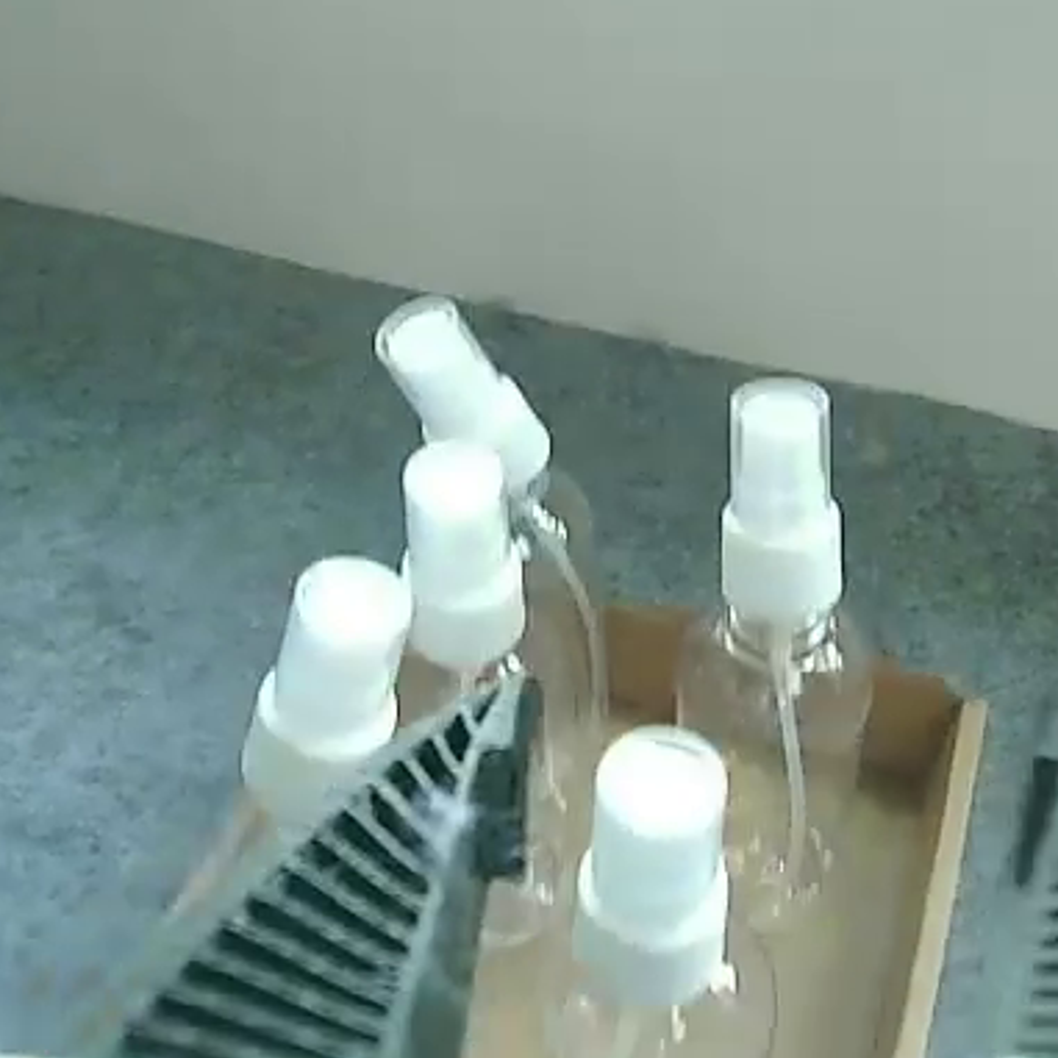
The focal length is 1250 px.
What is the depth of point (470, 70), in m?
0.434
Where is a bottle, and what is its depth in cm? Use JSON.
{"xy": [773, 667], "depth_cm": 24.7}
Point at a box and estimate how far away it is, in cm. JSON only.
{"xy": [859, 970], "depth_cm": 29.1}
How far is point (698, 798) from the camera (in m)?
0.162
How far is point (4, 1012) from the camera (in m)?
0.284
